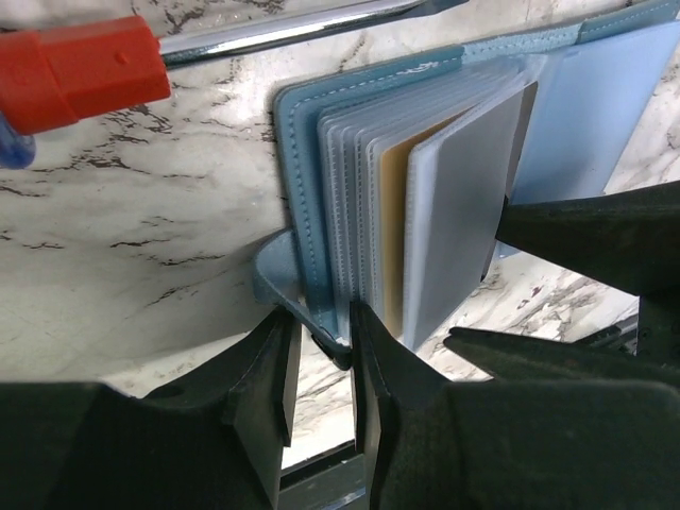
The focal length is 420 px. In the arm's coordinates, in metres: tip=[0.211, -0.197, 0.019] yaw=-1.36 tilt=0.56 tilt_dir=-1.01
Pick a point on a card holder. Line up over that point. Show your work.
Card holder: pixel (301, 105)
Spot straight below the gripper: (324, 312)
Gap right in the picture ≈ -0.003 m
Gap up in the picture ≈ 0.074 m
Picture right, in the arm's axes = (cos(yaw), sin(yaw)) = (cos(-1.36), sin(-1.36)) = (0.209, -0.978)
Picture up, in the arm's axes = (-sin(yaw), cos(yaw)) = (0.978, 0.209)
Move = gap right × picture right + gap up × picture up = -0.003 × (0.209, -0.978) + 0.074 × (0.978, 0.209) = (0.072, 0.018) m
Target = tip + move = (0.211, -0.197) + (0.072, 0.018) = (0.283, -0.179) m
Distance to move = √(0.072² + 0.018²) = 0.074 m
Lined up before moving (within 0.02 m)? 0.074 ≥ 0.02, so no
